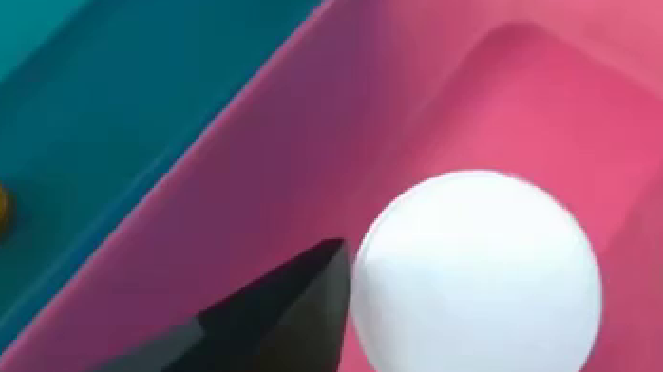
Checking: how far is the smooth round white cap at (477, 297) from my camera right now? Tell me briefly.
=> Close to 104 millimeters.
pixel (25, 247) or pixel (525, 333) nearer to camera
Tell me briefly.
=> pixel (525, 333)
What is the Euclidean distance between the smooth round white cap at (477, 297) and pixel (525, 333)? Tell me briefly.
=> About 10 millimeters apart.
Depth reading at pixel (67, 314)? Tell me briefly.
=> Estimated at 131 millimeters.
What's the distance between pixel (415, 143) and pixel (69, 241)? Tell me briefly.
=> Straight line: 113 millimeters.
